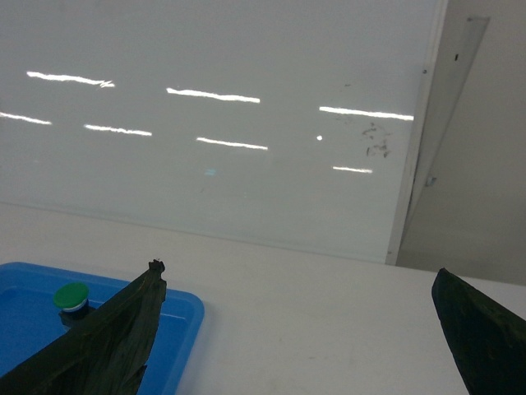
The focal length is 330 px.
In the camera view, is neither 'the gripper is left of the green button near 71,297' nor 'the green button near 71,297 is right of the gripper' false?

no

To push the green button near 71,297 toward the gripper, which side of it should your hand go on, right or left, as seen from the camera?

left

